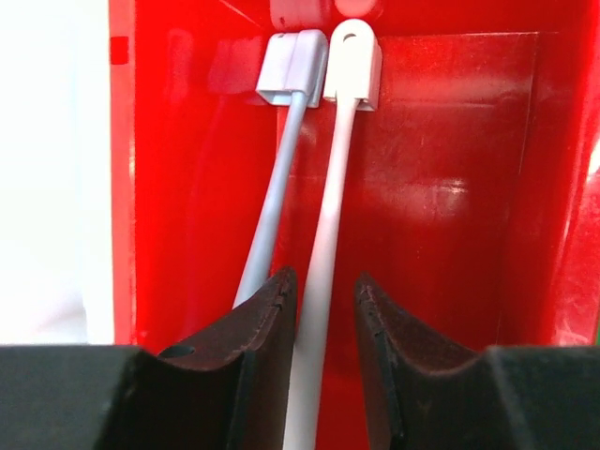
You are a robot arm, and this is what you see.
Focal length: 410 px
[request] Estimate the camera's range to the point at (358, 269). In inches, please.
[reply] 6.6 in.
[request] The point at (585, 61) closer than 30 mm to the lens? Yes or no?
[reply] No.
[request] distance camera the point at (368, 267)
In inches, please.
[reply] 6.5 in.
